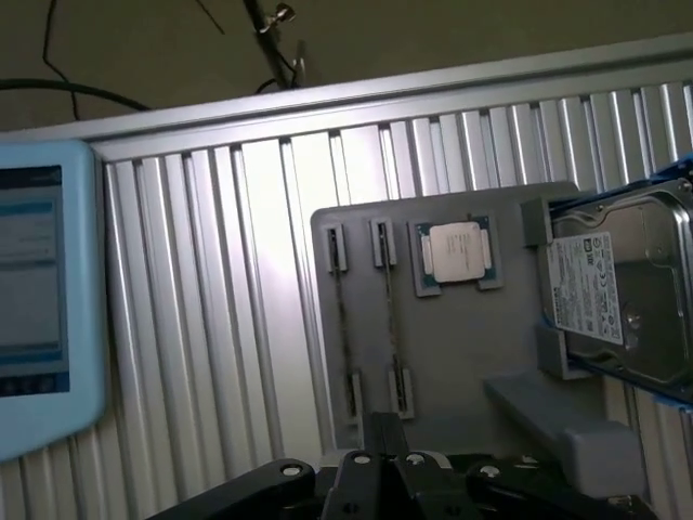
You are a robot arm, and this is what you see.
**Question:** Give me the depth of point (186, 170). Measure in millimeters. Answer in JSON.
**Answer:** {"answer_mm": 343}

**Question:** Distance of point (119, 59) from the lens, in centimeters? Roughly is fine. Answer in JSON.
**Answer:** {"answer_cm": 125}

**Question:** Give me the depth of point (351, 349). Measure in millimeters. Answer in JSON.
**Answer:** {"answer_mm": 326}

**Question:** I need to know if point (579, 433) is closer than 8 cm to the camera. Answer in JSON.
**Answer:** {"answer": false}

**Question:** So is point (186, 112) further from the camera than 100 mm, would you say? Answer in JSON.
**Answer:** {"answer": true}

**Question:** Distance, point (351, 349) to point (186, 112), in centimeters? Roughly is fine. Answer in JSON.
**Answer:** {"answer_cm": 23}

